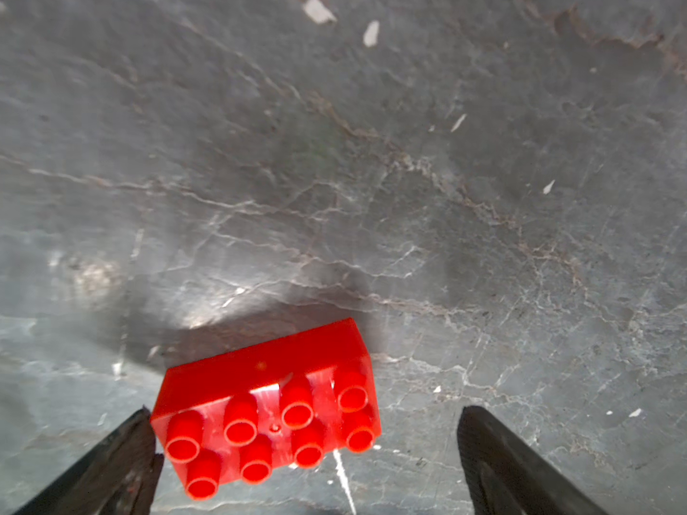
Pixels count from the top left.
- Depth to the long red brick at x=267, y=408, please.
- 9.1cm
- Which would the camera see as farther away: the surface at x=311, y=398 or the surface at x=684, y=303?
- the surface at x=684, y=303
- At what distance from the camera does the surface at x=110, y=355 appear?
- 9.3cm
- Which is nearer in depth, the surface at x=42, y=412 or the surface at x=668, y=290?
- the surface at x=42, y=412
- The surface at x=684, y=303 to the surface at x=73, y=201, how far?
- 22.2cm
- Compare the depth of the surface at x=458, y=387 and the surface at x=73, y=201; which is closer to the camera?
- the surface at x=73, y=201
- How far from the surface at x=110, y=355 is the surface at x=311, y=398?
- 6.3cm
